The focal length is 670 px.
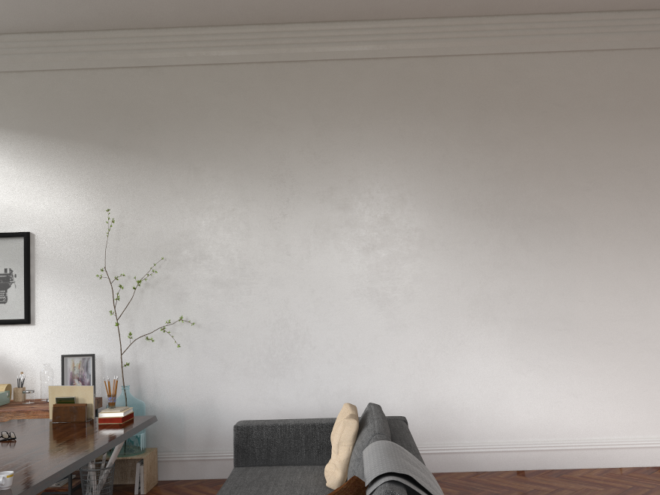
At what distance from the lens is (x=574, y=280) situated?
5780 mm

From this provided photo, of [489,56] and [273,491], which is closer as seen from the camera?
[273,491]

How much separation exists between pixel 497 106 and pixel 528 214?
999 millimetres

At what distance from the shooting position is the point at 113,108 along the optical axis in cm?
604

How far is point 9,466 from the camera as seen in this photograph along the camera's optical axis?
319cm

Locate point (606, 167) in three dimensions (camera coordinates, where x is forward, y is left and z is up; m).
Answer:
(5.85, -2.44, 0.70)

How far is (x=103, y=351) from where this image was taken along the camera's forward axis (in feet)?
19.2

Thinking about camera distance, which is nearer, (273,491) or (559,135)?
(273,491)

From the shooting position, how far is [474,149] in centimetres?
590

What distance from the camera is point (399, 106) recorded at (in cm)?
596

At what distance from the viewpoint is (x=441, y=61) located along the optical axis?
5977 millimetres

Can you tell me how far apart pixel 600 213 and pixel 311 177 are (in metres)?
2.56

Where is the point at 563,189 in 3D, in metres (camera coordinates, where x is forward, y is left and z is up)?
(5.85, -2.06, 0.51)

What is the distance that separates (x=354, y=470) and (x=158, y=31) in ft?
14.1

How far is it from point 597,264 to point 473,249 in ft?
3.57

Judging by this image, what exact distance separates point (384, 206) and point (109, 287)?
2.54 meters

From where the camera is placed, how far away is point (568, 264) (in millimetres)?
5794

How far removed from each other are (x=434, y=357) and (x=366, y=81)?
2522 millimetres

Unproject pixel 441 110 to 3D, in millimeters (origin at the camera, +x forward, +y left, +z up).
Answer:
(5943, -995, 1220)

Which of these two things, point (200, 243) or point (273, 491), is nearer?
point (273, 491)

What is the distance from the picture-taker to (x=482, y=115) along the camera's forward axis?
19.4 feet
